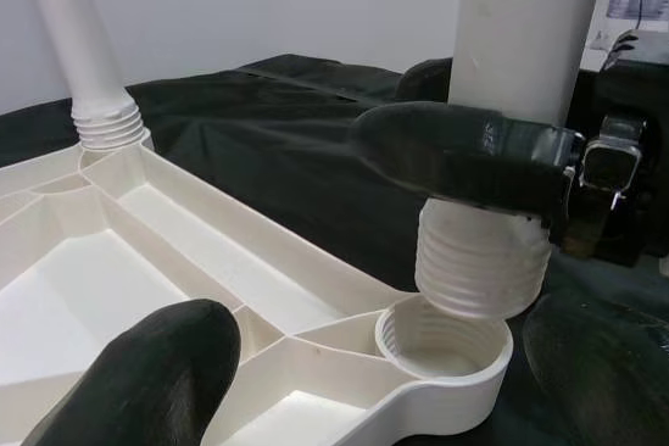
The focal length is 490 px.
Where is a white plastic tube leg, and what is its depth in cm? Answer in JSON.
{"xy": [105, 112], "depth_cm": 35.4}
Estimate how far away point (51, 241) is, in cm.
32.1
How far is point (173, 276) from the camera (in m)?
0.28
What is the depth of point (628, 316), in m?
0.08
